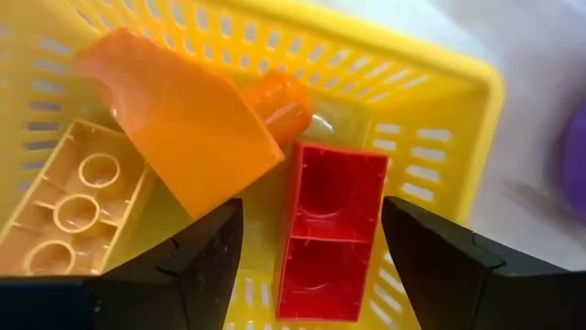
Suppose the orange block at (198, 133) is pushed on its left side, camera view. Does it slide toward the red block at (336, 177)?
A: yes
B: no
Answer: A
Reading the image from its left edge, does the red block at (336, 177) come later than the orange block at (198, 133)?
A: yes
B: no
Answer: A
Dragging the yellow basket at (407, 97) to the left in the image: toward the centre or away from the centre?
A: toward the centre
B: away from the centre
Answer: A
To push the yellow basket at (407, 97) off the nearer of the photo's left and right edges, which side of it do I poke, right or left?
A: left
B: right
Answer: A
